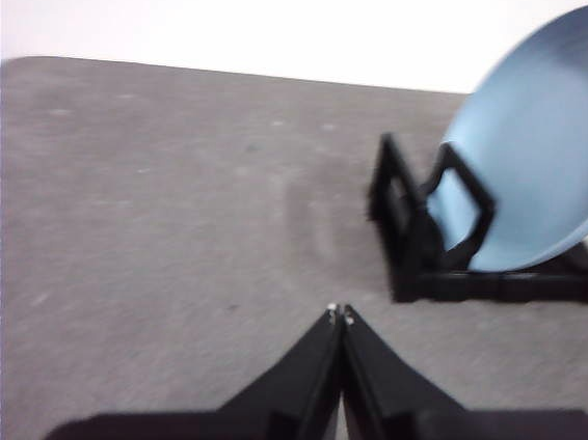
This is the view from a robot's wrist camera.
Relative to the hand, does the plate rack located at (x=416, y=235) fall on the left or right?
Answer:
I'd say right.
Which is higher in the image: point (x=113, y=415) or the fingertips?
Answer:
The fingertips are higher in the image.
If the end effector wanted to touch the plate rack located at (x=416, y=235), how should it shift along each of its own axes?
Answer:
You'd move 4.8 cm to the right, 4.0 cm down and 17.6 cm forward.
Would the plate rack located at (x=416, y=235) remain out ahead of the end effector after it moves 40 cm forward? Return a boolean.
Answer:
False
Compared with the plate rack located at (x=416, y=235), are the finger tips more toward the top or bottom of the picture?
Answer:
The finger tips are closer to the bottom edge than the plate rack located at (x=416, y=235).
